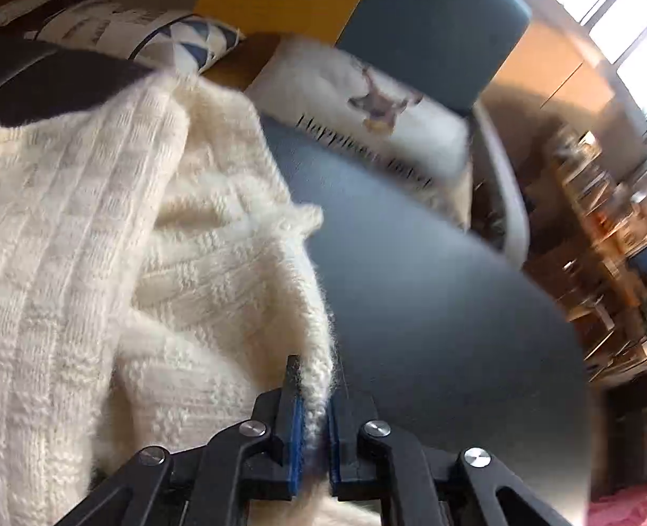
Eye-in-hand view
### If I'm looking through this camera, how far away is the printed animal at (373, 119) (centimeters)?
Approx. 56.7 cm

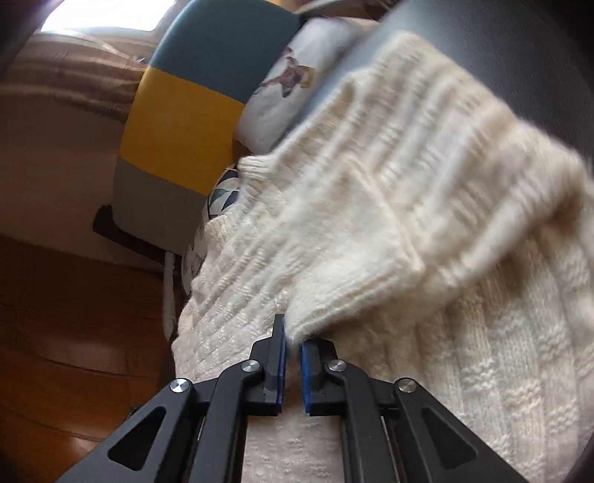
### If I'm looking through this camera, how far away is point (331, 205) (centimeters)?
Approx. 12.4 cm

